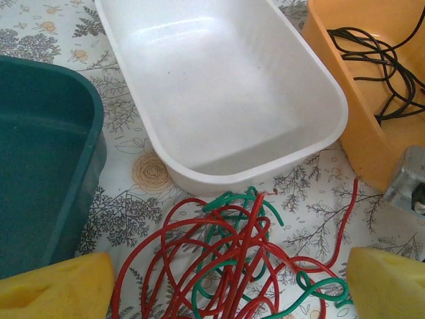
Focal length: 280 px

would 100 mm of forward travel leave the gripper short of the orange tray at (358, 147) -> Yes
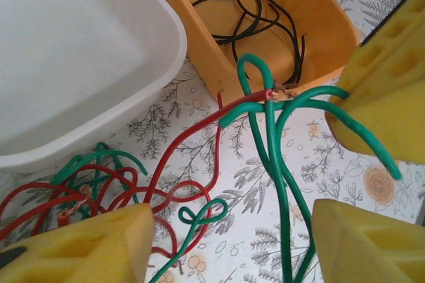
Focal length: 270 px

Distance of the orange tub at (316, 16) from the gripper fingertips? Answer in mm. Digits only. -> 269
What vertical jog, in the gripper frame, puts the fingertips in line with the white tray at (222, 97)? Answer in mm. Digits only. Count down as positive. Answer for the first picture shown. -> -5
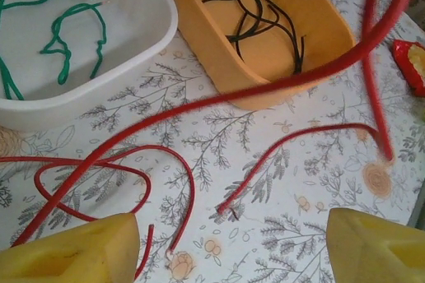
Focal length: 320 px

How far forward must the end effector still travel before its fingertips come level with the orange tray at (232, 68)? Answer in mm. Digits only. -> 190
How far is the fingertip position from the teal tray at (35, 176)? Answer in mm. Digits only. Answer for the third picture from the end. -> 210
